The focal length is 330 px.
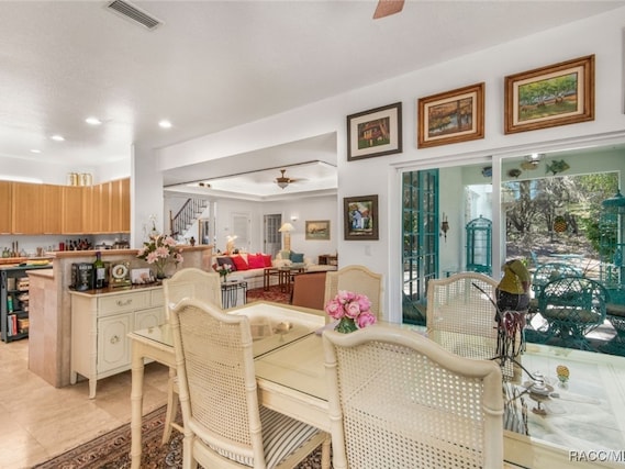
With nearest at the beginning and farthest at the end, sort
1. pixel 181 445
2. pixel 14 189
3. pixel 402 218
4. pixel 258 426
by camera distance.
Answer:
pixel 258 426, pixel 181 445, pixel 402 218, pixel 14 189

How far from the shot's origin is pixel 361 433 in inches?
40.3

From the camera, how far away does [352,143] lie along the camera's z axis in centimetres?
318

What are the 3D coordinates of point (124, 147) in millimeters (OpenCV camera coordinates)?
(-2899, -1336, 4998)

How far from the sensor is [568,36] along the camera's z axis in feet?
7.51

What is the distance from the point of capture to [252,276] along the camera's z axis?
327 inches

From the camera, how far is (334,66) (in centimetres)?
271

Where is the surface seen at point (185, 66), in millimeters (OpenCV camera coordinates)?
(-1019, -1340, 2608)

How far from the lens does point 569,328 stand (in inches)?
102

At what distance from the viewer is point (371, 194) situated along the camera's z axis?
3.10m

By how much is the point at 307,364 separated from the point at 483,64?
8.33ft

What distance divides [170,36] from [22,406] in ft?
10.1

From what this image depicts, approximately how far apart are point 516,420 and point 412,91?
2.55 metres

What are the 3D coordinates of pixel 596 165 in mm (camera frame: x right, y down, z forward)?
(1978, -482, 2401)

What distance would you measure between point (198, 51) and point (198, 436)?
96.5 inches

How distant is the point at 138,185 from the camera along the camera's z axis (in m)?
4.79

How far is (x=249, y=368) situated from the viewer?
125 centimetres

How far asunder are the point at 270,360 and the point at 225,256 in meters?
7.15

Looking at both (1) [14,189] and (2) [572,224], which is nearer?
(2) [572,224]

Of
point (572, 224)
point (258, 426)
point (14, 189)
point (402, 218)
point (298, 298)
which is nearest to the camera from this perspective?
point (258, 426)

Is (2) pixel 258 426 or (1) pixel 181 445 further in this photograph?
(1) pixel 181 445

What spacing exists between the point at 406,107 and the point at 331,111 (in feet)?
2.52
